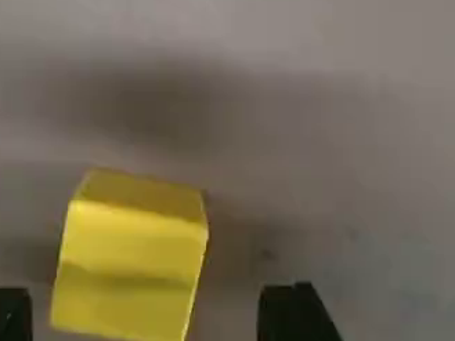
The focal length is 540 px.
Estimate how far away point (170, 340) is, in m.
0.19
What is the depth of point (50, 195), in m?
0.23
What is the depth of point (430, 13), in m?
0.22
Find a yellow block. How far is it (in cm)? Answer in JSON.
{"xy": [129, 260], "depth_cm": 18.5}
